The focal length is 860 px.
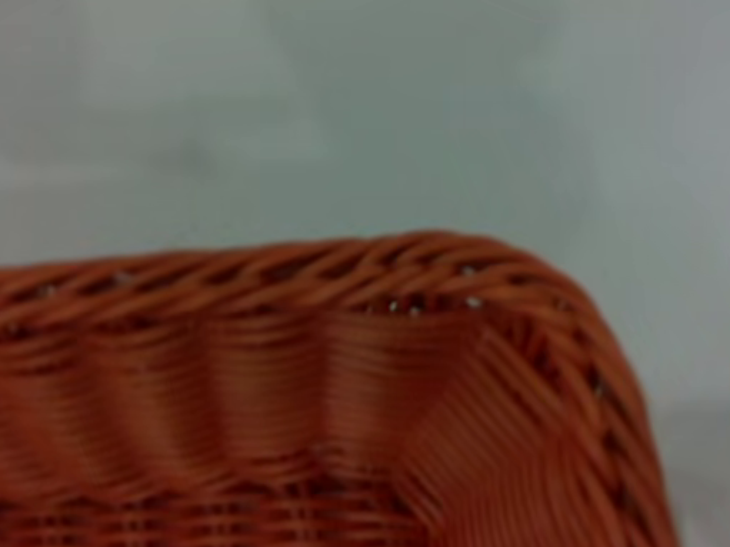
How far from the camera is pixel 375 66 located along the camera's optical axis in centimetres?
27.5

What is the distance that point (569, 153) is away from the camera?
26.5cm

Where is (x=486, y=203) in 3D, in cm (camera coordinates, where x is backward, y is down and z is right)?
(-25.8, -2.1, 3.6)

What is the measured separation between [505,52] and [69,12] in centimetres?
14.0

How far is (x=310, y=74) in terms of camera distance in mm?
273

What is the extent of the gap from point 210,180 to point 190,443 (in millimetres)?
82

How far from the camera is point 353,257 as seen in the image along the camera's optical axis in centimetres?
18.9

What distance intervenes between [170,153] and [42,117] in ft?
0.14

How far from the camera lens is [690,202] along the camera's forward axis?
10.25 inches

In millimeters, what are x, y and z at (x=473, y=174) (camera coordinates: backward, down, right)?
(-262, -30, 33)

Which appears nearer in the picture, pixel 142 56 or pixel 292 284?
pixel 292 284

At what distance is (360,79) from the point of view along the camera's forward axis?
0.27m

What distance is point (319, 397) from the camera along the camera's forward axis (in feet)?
0.71

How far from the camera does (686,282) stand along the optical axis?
251mm

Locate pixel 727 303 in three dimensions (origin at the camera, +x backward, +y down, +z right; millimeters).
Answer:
(-249, 9, 104)

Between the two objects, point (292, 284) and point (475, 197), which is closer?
point (292, 284)

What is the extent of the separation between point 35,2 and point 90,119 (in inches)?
1.91

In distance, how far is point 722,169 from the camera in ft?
0.87

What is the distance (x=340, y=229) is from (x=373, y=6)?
79 millimetres

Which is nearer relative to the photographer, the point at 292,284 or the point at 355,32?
the point at 292,284

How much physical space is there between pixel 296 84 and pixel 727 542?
179 mm
